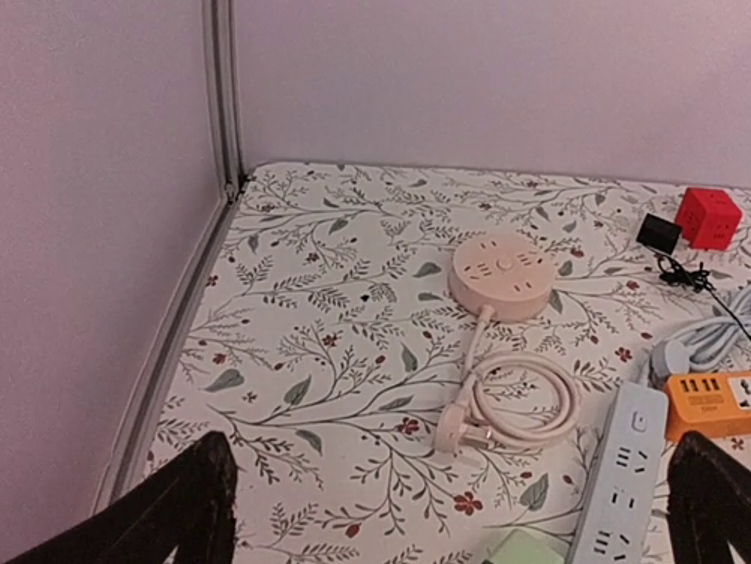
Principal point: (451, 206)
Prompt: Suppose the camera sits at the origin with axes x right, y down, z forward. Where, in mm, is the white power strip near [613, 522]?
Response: [105, 204, 276]

